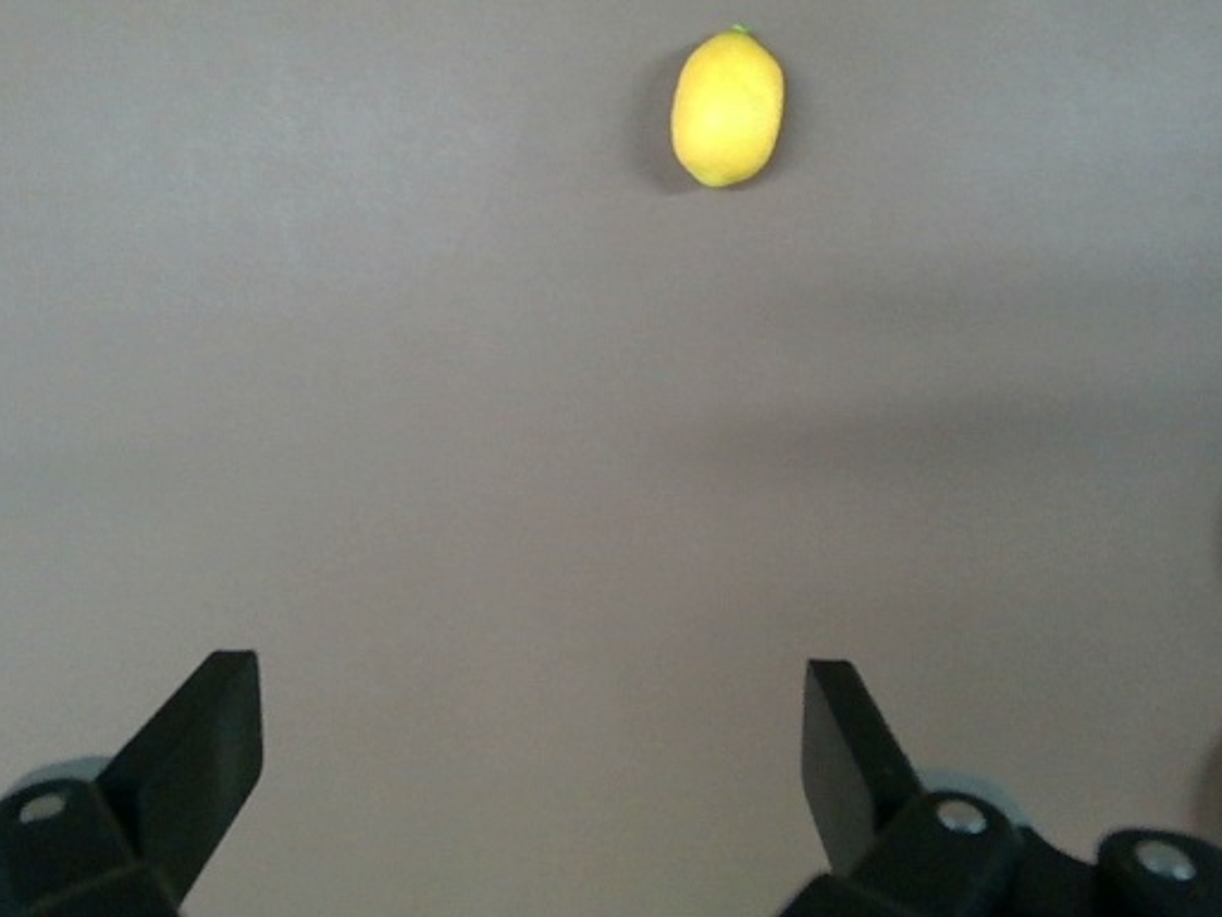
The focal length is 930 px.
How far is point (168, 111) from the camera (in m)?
0.572
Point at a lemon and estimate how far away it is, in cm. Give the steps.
Location: (724, 118)
Opposite edges: (726, 32), (726, 185)
Size in pixels = 185 − 32 = 153 px
True size ≈ 8.6 cm
Distance = focal length × true size ÷ size in pixels = 930 × 8.6 ÷ 153 = 52.3 cm
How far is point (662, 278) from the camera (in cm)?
57.9
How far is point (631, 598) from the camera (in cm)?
61.0
